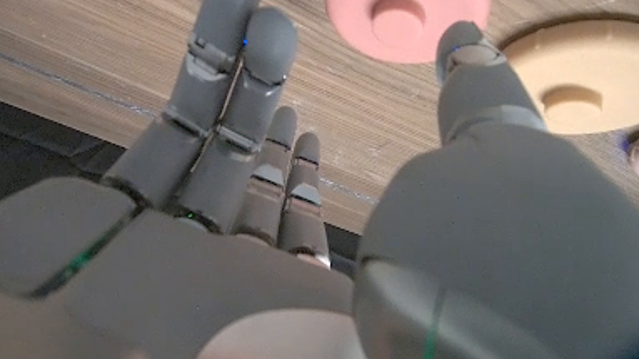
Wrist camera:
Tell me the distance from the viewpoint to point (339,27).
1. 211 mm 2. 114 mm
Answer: 1. 211 mm
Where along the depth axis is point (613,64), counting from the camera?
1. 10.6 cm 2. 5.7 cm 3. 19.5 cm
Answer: 3. 19.5 cm
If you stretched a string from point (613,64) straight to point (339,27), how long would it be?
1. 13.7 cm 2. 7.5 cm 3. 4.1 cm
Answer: 1. 13.7 cm
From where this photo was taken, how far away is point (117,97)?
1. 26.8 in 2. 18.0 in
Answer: 2. 18.0 in
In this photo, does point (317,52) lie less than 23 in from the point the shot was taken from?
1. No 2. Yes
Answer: 2. Yes
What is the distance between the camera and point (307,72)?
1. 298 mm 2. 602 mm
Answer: 1. 298 mm
